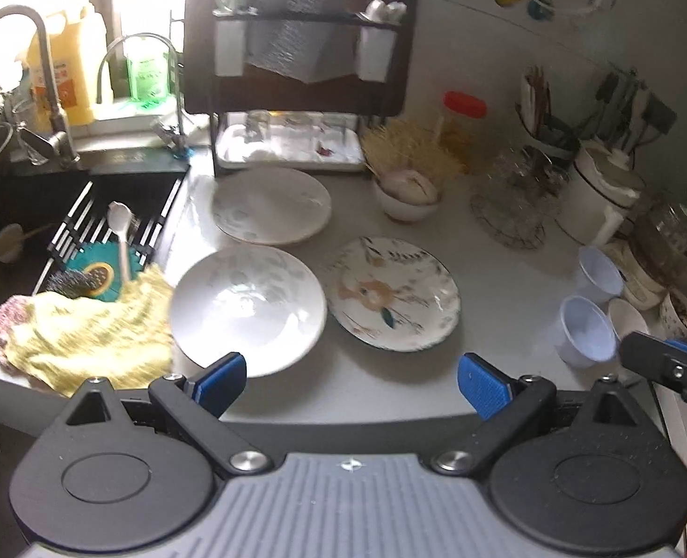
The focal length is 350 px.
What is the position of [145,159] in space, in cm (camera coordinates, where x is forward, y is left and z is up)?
(60.1, 40.2, 24.0)

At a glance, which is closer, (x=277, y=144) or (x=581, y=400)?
(x=581, y=400)

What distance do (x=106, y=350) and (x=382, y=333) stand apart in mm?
344

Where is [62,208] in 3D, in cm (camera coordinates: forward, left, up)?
(51.6, 55.4, 13.7)

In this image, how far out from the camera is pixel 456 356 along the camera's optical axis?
0.43 metres

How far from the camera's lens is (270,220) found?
529mm

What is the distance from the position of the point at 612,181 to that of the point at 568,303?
295mm

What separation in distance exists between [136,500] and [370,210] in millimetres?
567

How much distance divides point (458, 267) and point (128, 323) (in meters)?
0.48

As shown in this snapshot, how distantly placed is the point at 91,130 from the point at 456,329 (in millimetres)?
884

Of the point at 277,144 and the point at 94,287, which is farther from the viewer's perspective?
the point at 277,144

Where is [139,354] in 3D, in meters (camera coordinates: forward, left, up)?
(0.357, 0.241, -0.089)

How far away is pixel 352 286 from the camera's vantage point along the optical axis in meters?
0.47

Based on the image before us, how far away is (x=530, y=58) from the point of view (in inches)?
22.17

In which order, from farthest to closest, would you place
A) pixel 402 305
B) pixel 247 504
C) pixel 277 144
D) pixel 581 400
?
1. pixel 277 144
2. pixel 402 305
3. pixel 581 400
4. pixel 247 504

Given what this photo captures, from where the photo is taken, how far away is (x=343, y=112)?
23.31 inches

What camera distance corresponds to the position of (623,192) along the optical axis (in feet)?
1.66

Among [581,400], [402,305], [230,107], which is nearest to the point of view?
[581,400]

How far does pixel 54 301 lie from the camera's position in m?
0.36

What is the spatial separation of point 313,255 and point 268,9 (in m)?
0.37

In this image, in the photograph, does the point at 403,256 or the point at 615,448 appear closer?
the point at 615,448

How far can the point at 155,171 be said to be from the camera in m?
0.58

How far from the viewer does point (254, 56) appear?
43.6 centimetres
